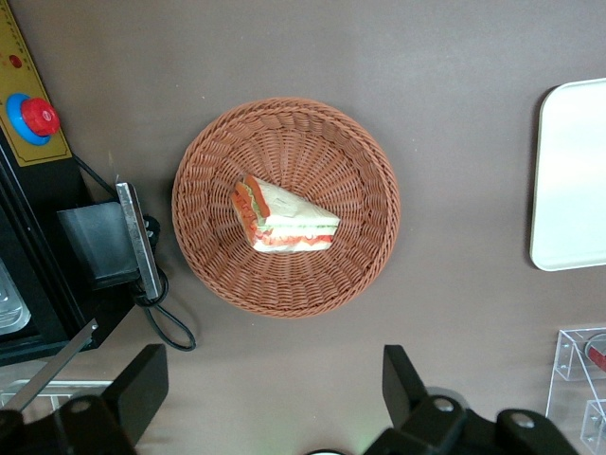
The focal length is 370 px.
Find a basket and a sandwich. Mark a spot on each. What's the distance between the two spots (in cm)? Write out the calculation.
Basket: at (364, 238), depth ≈ 52.0 cm
Sandwich: at (284, 218), depth ≈ 40.8 cm
Offset in the image plane ≈ 10.9 cm
Depth offset = 52.0 - 40.8 = 11.2 cm
Straight-line distance = sqrt(offset in the image plane^2 + depth offset^2) = sqrt(10.9^2 + 11.2^2) = 15.6 cm
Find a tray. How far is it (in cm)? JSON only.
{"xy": [568, 179], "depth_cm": 51.2}
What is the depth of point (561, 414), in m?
0.648
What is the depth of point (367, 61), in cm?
46.6
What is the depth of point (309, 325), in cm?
58.8
